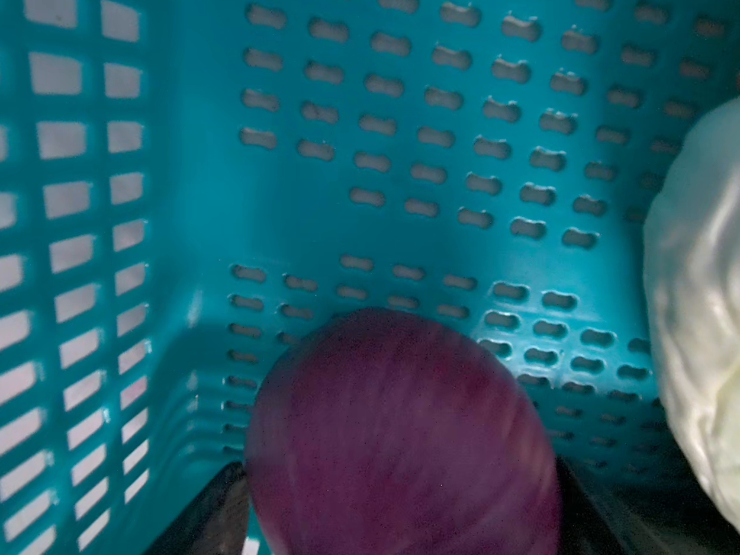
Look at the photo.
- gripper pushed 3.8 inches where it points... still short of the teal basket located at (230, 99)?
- no
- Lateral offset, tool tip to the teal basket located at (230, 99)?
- Just about 1.6 inches left.
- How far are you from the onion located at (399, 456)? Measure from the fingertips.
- About 0.9 inches straight-line.
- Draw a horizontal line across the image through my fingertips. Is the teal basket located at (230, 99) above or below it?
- The teal basket located at (230, 99) appears above the fingertips in the image.
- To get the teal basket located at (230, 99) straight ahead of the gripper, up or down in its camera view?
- In the picture, up.
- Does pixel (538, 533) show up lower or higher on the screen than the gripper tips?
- Pixel (538, 533) is lower in the picture.
